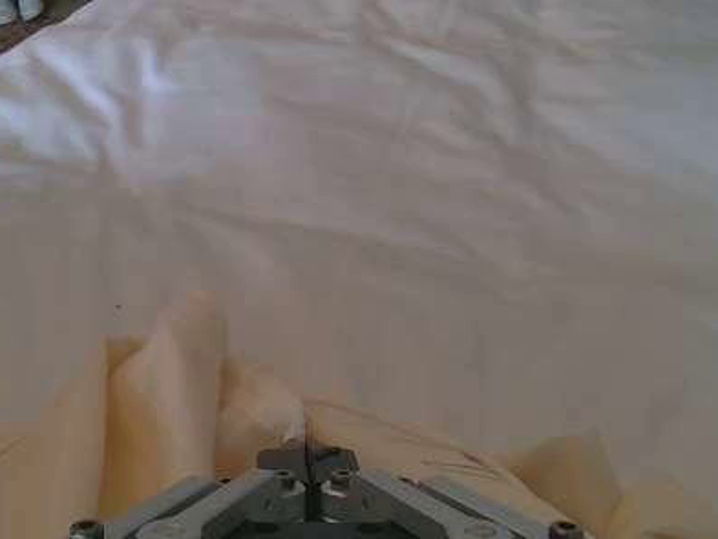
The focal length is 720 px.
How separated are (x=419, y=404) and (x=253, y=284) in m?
0.11

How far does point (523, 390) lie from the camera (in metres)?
0.32

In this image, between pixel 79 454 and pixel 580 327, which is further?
pixel 580 327

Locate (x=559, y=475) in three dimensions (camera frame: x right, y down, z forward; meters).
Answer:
(0.064, 0.067, 0.239)

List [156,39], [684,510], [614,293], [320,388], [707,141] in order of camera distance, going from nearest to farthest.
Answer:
[684,510] → [320,388] → [614,293] → [707,141] → [156,39]

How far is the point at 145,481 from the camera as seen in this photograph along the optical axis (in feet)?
0.79

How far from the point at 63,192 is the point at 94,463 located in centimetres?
26.2

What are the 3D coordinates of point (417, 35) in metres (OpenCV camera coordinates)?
(0.050, -0.205, 0.645)

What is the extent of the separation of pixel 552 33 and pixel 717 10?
166 millimetres

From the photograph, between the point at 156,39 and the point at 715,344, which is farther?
the point at 156,39

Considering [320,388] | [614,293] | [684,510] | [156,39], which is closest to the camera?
[684,510]

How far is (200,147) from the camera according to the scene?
1.627ft

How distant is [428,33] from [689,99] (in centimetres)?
22.1

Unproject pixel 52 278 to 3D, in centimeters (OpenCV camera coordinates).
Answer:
(-16.6, 0.5, 37.2)

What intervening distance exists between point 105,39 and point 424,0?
31.4 cm

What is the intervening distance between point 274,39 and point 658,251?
0.38 m

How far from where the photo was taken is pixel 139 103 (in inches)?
21.87

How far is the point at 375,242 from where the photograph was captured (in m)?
0.41

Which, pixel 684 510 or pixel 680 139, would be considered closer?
pixel 684 510

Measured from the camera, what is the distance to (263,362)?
32.5 cm

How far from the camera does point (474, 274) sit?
385mm

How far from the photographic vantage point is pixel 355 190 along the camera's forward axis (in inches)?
17.67

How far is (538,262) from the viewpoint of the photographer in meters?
0.40
